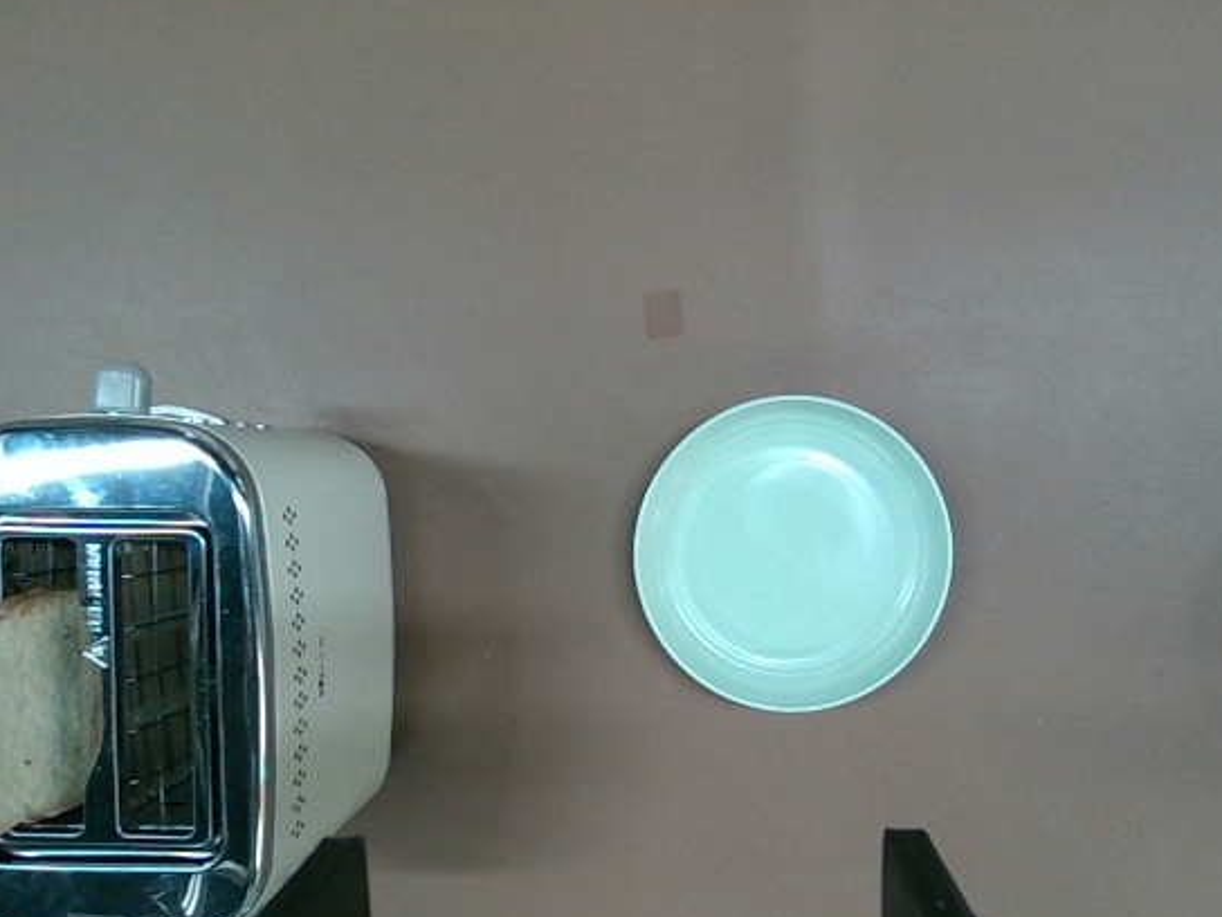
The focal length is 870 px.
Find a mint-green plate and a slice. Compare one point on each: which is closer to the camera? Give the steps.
Mint-green plate: at (796, 536), depth ≈ 55.8 cm
Slice: at (32, 695), depth ≈ 38.8 cm
Compare the depths: 38.8 < 55.8
Answer: slice
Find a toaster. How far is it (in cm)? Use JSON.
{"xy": [221, 547], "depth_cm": 39.1}
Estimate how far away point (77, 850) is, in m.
0.399
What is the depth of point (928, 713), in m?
0.570
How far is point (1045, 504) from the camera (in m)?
0.562
